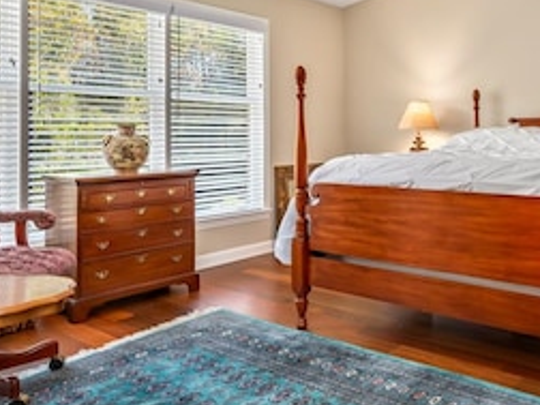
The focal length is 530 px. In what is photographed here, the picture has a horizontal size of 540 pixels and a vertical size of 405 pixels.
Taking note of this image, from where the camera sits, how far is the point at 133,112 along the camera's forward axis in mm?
4279

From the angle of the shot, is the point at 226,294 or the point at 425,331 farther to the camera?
the point at 226,294

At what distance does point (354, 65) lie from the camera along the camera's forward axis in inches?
221

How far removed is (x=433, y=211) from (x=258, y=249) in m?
2.81

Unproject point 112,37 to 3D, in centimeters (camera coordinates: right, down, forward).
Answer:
(-113, -125, 408)

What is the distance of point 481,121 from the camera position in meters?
4.60

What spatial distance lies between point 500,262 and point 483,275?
11 cm

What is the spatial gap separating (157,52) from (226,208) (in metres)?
1.47

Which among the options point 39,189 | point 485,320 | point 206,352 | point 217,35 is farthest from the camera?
point 217,35

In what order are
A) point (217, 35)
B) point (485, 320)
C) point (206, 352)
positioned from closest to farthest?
point (485, 320), point (206, 352), point (217, 35)

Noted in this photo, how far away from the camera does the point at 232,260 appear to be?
16.1 feet

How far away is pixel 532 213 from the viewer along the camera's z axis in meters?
2.14

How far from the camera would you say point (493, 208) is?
227 centimetres

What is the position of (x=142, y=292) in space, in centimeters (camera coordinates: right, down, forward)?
(-82, 58, 401)

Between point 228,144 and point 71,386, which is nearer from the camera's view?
point 71,386

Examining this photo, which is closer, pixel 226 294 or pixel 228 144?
pixel 226 294

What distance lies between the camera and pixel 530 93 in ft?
13.9

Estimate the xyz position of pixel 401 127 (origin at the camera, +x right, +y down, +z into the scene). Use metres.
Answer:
(1.30, -0.73, 4.93)

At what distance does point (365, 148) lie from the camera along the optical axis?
566 cm

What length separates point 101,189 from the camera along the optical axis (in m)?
3.61

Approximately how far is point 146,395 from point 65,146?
208 cm

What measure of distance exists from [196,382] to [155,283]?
141 cm

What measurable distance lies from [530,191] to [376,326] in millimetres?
1304
